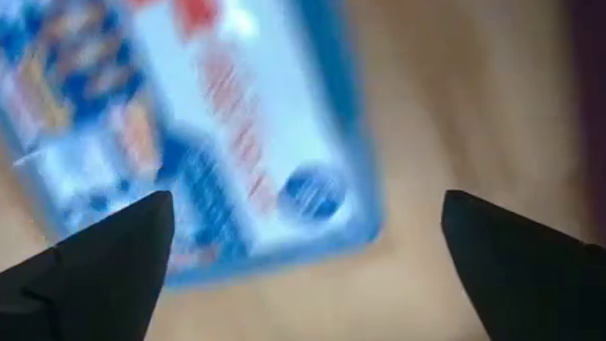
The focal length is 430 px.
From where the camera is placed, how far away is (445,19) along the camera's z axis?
0.151 meters

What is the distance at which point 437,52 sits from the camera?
6.11 inches

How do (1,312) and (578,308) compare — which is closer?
(1,312)

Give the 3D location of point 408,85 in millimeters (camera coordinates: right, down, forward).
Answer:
(38, -31, 160)

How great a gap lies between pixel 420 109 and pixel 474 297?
8.1cm

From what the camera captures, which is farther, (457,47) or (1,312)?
(457,47)

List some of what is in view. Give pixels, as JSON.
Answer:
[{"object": "box", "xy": [155, 76]}]

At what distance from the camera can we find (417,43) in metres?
0.155

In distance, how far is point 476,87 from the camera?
0.158 meters

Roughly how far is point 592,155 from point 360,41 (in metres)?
0.093

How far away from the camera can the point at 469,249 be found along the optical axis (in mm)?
99

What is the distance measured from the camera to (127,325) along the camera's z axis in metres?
0.079

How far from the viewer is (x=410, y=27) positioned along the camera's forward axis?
15.3 centimetres

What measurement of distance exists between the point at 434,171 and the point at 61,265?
13.7 cm

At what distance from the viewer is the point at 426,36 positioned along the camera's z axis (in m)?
0.154

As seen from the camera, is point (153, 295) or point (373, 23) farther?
point (373, 23)

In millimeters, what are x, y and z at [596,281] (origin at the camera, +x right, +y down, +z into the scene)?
(44, 17, 68)

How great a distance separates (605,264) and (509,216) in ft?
0.071
